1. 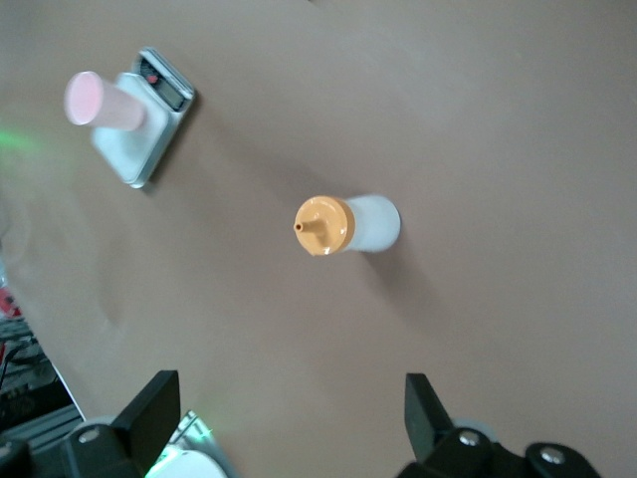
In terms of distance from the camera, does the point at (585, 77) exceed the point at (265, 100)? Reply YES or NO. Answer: NO
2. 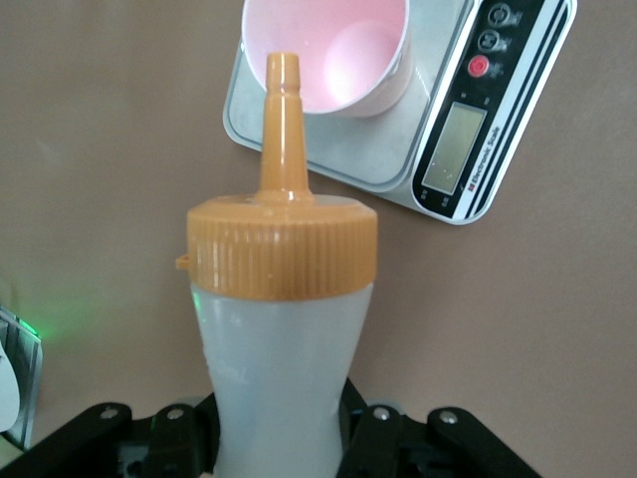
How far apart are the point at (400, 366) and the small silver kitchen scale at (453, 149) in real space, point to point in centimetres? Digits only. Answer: 16.7
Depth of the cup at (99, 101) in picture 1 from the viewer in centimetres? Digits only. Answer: 54.2
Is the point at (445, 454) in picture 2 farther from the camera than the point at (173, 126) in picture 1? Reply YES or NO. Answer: NO
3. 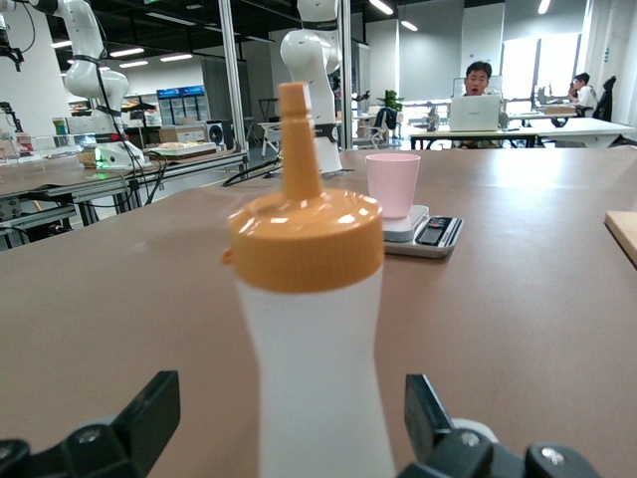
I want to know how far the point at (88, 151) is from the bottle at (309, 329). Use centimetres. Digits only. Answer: 197.8
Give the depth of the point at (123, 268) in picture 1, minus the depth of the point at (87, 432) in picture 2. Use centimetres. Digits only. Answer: 61.1
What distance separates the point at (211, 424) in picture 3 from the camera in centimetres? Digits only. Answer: 24.7
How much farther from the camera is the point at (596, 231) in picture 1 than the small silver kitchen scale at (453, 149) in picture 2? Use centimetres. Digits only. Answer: 13.8
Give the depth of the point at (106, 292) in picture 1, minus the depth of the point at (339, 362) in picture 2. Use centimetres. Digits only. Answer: 63.8
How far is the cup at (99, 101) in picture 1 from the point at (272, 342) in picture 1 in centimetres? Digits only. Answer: 42.4
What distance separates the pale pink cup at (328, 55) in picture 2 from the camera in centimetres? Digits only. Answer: 24.7
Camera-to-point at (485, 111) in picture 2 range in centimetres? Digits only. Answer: 23.3
